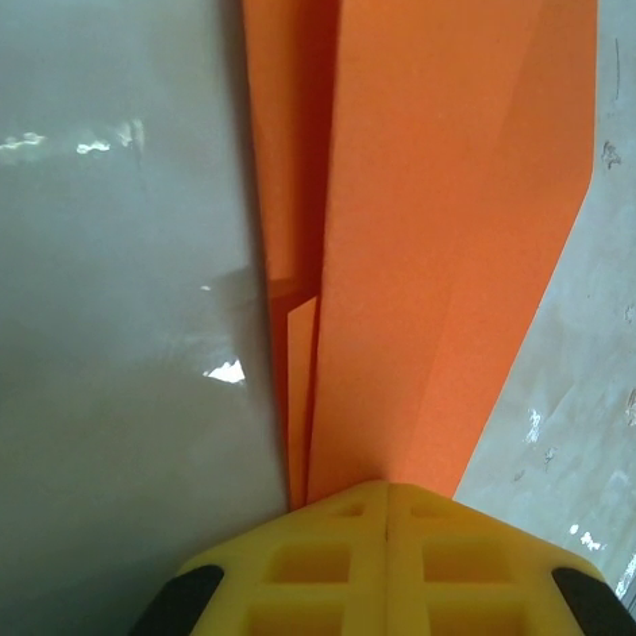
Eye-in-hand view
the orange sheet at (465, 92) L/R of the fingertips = right
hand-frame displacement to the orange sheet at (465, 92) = 11 mm right, 67 mm up and 15 mm forward
